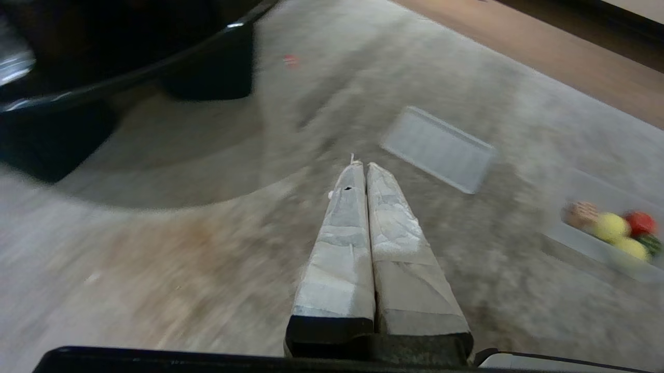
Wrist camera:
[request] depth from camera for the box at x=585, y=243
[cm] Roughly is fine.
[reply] 80 cm or so.
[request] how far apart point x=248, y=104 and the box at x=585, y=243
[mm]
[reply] Roughly 925 mm in a straight line.
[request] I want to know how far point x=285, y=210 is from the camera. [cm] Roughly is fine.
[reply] The camera is 78 cm from point x=285, y=210.
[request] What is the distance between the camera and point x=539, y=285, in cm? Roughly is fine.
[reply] It's 74 cm away.
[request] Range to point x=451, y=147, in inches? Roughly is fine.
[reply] I'd estimate 36 in.
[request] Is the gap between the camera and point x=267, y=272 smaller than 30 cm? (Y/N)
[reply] N.
